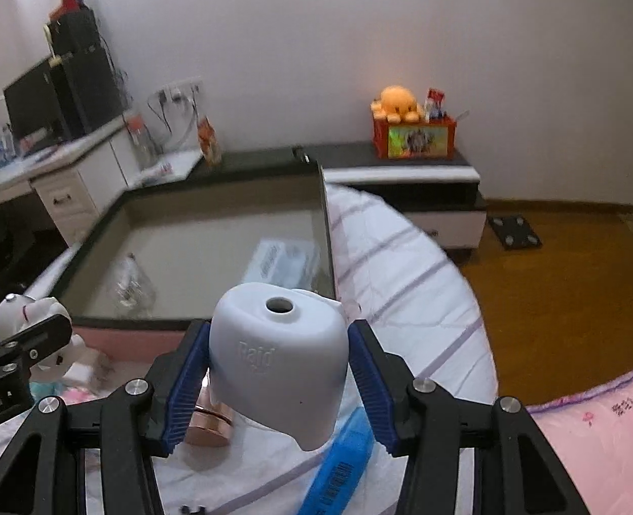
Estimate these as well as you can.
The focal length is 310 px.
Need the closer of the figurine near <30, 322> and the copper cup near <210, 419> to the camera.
The figurine
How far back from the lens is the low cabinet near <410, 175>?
1.081 meters
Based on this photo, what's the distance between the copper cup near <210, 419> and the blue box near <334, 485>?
0.087 meters
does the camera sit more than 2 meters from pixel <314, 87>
No
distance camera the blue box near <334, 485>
0.150 meters
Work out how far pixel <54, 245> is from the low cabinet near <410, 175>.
2.341 meters
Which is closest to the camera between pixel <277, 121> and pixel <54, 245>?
Pixel <277, 121>
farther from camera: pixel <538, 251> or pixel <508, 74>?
Pixel <538, 251>
